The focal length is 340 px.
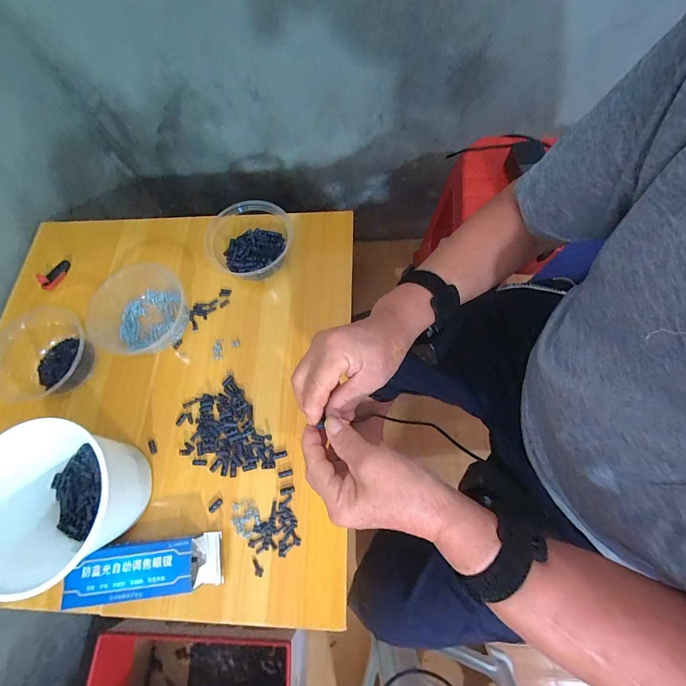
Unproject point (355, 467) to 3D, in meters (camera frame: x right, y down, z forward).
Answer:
(0.010, 0.099, 0.266)

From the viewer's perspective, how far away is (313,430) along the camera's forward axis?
12.04 inches

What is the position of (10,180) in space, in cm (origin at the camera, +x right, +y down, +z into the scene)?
(-59.2, -28.9, 60.0)

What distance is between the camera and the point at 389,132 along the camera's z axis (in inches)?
31.91

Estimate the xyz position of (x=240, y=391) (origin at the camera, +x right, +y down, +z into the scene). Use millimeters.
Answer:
(-147, 70, 483)

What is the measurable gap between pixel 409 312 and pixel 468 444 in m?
0.743

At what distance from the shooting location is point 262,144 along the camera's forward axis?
89.5 centimetres

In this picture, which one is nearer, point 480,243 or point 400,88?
point 480,243

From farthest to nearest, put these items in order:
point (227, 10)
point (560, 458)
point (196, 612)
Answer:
1. point (227, 10)
2. point (196, 612)
3. point (560, 458)

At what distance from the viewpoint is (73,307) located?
22.27 inches

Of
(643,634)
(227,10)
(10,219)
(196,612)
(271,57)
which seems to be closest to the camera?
(643,634)

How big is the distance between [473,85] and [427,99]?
0.099 m

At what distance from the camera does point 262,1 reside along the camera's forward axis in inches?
20.55

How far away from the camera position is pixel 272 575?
40.9cm

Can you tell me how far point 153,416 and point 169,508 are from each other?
0.126 meters

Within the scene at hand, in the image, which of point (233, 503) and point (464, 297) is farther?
point (233, 503)

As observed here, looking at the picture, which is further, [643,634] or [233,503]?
[233,503]

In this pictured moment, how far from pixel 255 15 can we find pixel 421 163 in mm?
498

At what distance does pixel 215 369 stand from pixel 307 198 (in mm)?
670

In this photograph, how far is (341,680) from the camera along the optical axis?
2.561ft

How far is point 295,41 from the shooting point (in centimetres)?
63.0

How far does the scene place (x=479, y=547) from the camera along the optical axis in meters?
0.239
